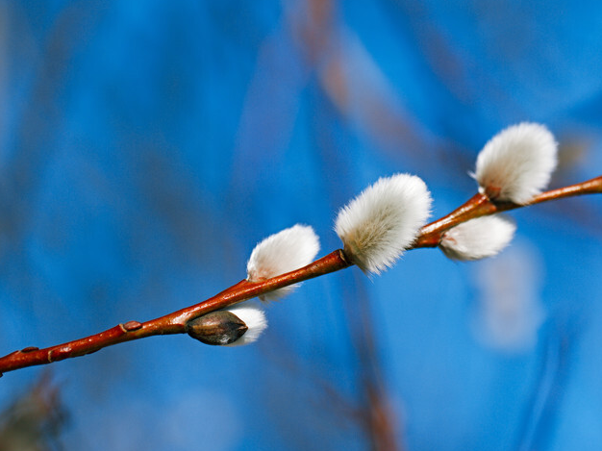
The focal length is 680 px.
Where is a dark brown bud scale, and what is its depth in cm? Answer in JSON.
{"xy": [216, 328], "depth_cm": 9.9}
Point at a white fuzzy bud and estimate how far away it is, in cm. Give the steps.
Pixel: (383, 221)
Opposite edges: (350, 259), (420, 179)
Span in the image = √((420 - 350)² + (259 - 179)²) = 106 px
Physical span ≈ 1.6 cm
Depth = focal length · physical span / span in the image = 680 · 1.6 / 106 = 10.3 cm
